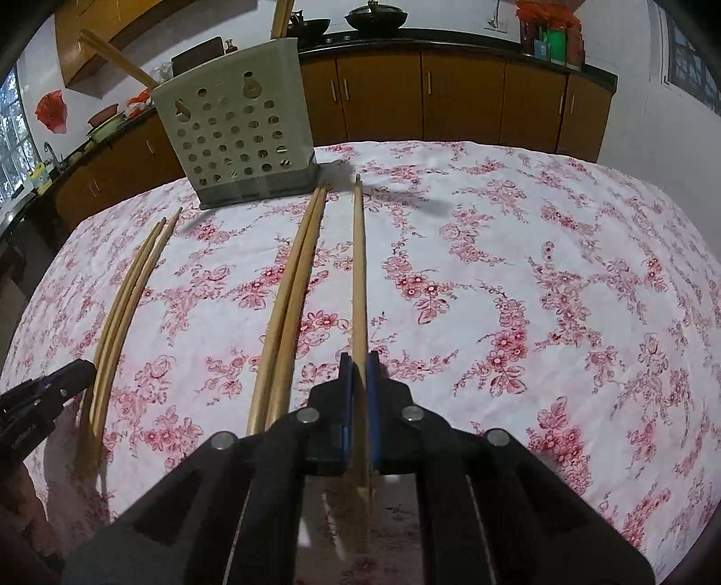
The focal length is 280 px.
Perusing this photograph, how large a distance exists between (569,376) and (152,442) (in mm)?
236

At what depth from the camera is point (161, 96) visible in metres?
0.15

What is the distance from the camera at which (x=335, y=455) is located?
66mm

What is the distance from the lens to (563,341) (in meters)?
0.12

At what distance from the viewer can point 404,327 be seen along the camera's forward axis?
14.5 cm

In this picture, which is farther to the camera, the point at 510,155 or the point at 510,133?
the point at 510,133

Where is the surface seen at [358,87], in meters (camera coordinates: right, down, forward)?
(-0.002, -0.949, 1.013)

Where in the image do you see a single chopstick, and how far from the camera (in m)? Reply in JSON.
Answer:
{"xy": [358, 270], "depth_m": 0.172}

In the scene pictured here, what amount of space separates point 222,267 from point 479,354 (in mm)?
182

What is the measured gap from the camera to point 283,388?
128 millimetres

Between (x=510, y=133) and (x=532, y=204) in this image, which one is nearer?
(x=532, y=204)

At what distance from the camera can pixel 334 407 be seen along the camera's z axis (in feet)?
0.28

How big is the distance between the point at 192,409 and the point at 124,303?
13.6cm

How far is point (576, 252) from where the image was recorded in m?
0.17

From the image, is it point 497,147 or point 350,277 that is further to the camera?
point 497,147

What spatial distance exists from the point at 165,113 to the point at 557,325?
34.3 cm

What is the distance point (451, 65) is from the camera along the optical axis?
88.5 centimetres

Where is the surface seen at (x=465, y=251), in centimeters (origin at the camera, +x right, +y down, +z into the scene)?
(7.3, -2.9, 17.8)
